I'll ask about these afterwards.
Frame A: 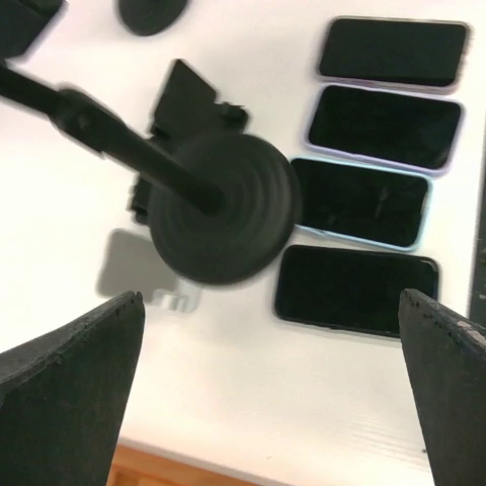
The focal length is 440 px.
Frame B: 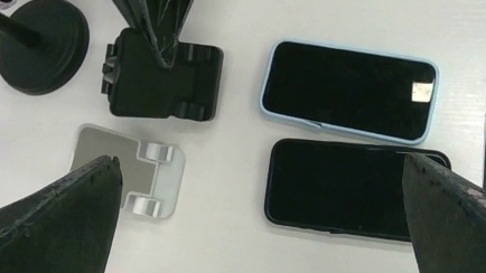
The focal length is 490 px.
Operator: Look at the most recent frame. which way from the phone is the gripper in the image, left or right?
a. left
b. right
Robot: a. left
